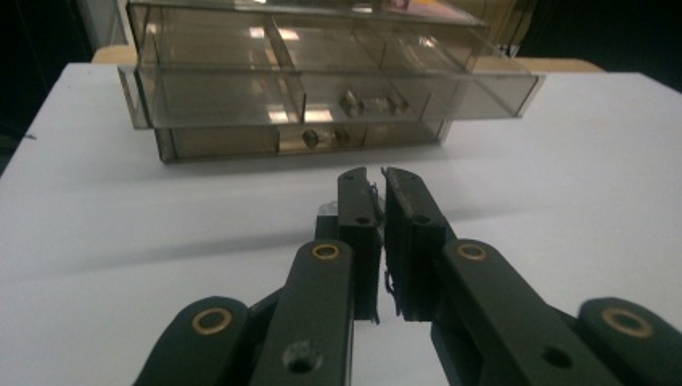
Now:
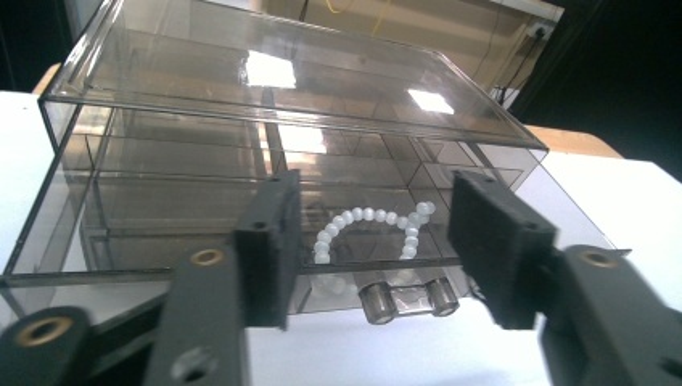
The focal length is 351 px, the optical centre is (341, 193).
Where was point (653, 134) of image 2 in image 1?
[662, 63]
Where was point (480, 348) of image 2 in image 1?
[458, 195]
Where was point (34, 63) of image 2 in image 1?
hidden
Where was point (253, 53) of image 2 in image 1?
out of view
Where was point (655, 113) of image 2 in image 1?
[661, 42]
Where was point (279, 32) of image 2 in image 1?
out of view
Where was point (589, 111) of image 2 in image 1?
[593, 52]
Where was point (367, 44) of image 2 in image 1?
out of view
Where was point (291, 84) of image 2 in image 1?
out of view
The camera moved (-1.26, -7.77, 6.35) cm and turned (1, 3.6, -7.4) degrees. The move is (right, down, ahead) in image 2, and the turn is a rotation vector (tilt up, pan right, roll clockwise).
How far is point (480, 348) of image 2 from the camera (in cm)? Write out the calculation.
In image 1: (458, 195)
Lens distortion: small
Corrected for the turn = (458, 195) rotated by (-1, -3.6, 7.4) degrees = (432, 214)
Shift in y = 214 − 348 = -134 px
Pixels from centre = 214 − 193 = 21 px
Depth = (focal length × move down − pixels from centre × move ahead) ÷ shift = (351 × (-7.77) − 21 × 6.35) ÷ (-134) = (-2727.27 − 133.35) ÷ (-134) = -2860.62 ÷ (-134) = 21.3 cm
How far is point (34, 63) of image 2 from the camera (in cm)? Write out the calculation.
In image 1: hidden, so can't triangulate
Estimated depth ≈ 99.0 cm
